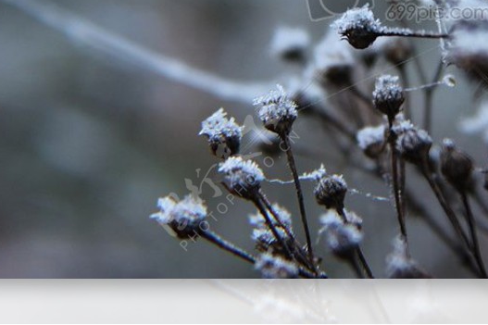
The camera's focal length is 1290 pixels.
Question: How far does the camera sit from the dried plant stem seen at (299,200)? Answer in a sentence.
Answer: I'd estimate 7.9 in.

